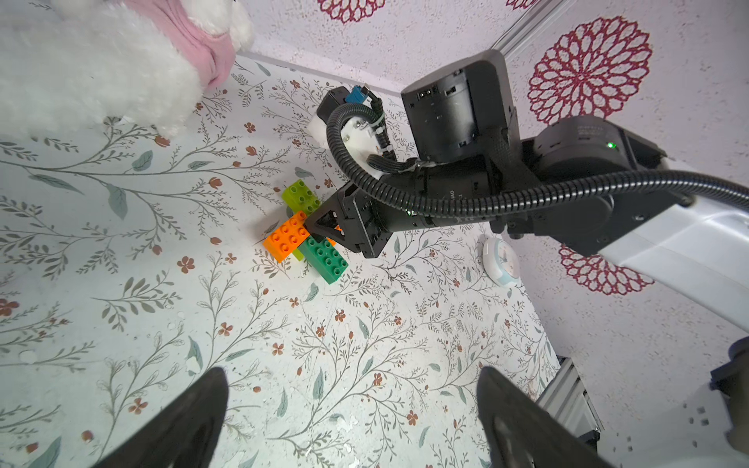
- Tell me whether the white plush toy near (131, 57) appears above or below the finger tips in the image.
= above
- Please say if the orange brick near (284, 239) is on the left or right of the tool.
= left
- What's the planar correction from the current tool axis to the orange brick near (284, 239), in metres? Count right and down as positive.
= [-0.088, 0.067]
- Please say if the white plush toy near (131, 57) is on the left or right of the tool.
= left
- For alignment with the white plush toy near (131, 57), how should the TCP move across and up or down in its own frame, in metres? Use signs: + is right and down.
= [-0.201, -0.113]
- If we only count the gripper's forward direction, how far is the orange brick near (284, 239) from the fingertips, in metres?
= 0.223
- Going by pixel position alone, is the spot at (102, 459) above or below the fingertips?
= below
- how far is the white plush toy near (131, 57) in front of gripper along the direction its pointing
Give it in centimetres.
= 21.4
